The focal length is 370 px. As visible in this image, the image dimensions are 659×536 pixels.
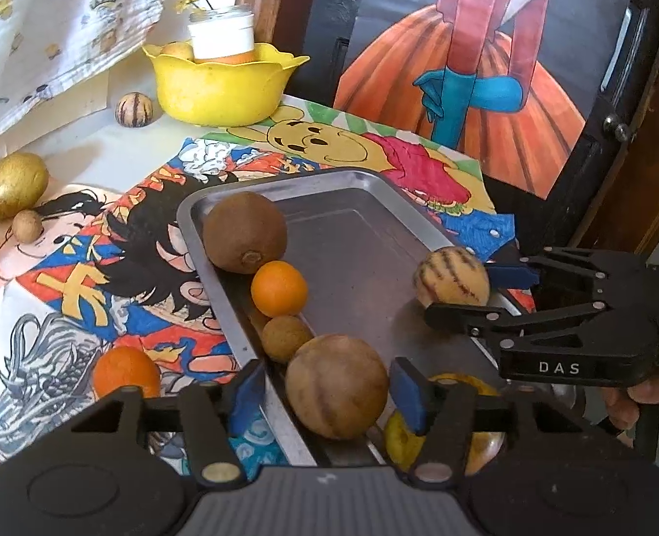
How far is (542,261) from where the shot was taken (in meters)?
0.22

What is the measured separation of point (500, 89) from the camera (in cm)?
67.7

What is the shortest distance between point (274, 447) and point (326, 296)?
0.11 meters

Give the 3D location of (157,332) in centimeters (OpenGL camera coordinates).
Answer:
(-9.8, -3.6, -18.7)

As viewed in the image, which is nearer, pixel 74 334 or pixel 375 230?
pixel 74 334

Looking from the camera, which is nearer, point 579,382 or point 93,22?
point 579,382

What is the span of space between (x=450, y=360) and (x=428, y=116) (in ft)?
2.24

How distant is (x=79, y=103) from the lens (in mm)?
322

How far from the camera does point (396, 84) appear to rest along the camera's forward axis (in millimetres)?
716

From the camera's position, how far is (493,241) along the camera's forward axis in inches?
13.21

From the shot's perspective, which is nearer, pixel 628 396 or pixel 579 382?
pixel 579 382

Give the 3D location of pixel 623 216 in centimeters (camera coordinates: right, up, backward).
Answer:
(70.5, 12.9, -64.9)

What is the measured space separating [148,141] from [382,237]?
0.964 ft

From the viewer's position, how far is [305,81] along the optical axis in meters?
0.74

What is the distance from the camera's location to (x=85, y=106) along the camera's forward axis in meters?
0.33

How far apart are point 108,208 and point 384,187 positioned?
0.25 meters

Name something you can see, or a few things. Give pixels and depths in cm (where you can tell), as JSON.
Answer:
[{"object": "golden fruit", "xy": [14, 184]}, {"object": "yellow bowl", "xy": [222, 86], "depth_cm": 36.4}, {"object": "metal tray", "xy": [354, 233], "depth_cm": 29.9}, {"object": "round tan fruit", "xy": [337, 386], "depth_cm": 13.7}, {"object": "cartoon mat", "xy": [80, 282], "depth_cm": 19.4}, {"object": "large brown kiwi", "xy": [244, 231], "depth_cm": 21.8}]

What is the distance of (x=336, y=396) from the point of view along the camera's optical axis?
5.33 inches
